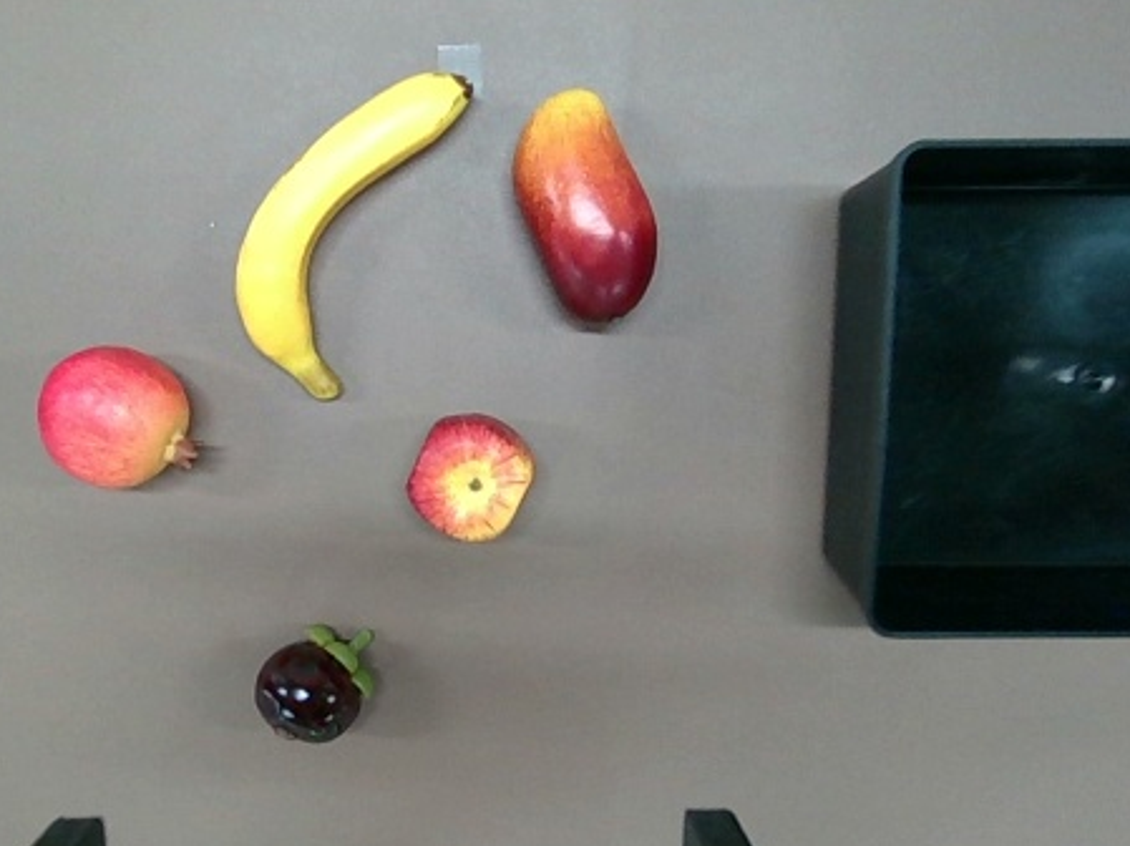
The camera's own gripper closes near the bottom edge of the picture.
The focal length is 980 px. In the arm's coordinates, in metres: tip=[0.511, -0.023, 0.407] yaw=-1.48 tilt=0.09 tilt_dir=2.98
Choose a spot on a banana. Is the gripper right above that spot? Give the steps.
Banana: pixel (408, 117)
Where the gripper would land: (459, 466)
Gap right in the image ≈ -0.023 m
Gap up in the image ≈ 0.181 m
Image right, in the arm's axes = (cos(yaw), sin(yaw)) = (cos(-1.48), sin(-1.48)) = (0.091, -0.996)
Image up, in the arm's axes = (-sin(yaw), cos(yaw)) = (0.996, 0.091)
Move = gap right · image right + gap up · image up = -0.023 · (0.091, -0.996) + 0.181 · (0.996, 0.091) = (0.178, 0.039) m
New position = tip + move = (0.511, -0.023) + (0.178, 0.039) = (0.689, 0.016) m
Length of the move = √(0.178² + 0.039²) = 0.182 m
Lined up (within 0.02 m)? 0.182 ≥ 0.02, so no
